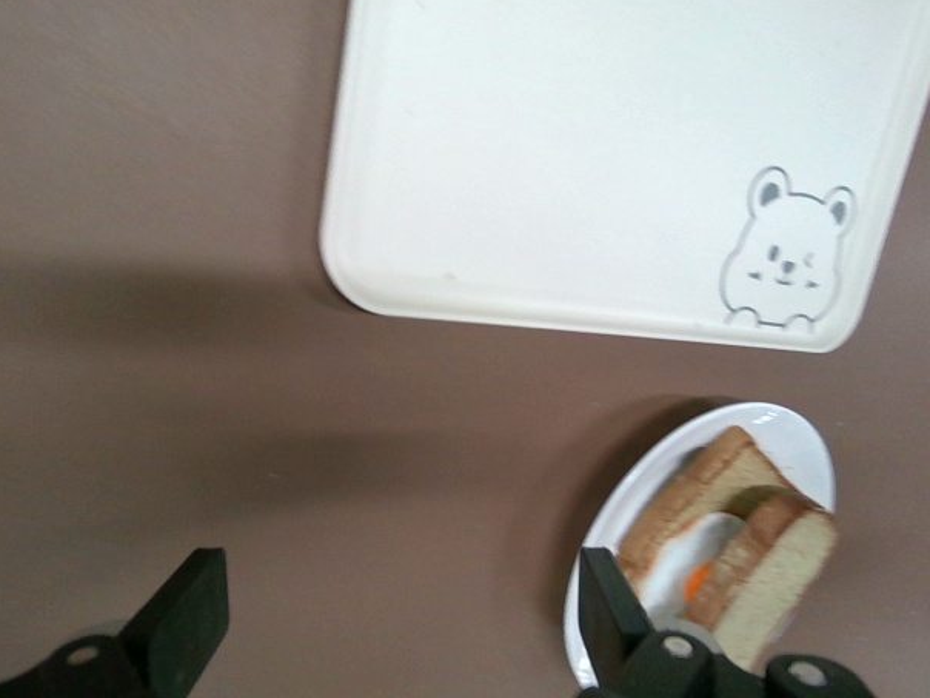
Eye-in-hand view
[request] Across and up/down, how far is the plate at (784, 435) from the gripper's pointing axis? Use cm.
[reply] The sideways and vertical offset from the gripper's axis to the plate at (784, 435) is 23.0cm to the right and 2.1cm down.
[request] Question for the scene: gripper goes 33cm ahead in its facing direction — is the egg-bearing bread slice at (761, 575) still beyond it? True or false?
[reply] False
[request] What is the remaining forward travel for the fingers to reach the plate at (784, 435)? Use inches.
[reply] 8.5in in the pointing direction.
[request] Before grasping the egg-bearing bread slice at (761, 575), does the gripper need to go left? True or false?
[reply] False
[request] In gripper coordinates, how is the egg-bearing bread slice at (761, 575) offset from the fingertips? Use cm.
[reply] Move the gripper 19.4cm to the right, 9.1cm down and 16.9cm forward.
